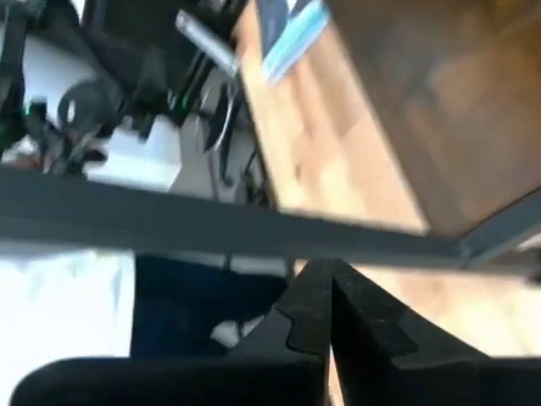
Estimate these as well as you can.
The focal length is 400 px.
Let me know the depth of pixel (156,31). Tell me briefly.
Looks like 227.5 centimeters.
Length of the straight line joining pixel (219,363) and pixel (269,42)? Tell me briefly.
Around 66.6 centimeters, point to point.
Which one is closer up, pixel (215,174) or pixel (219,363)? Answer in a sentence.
Pixel (219,363) is closer.
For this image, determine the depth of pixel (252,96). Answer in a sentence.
It's 68.6 centimeters away.
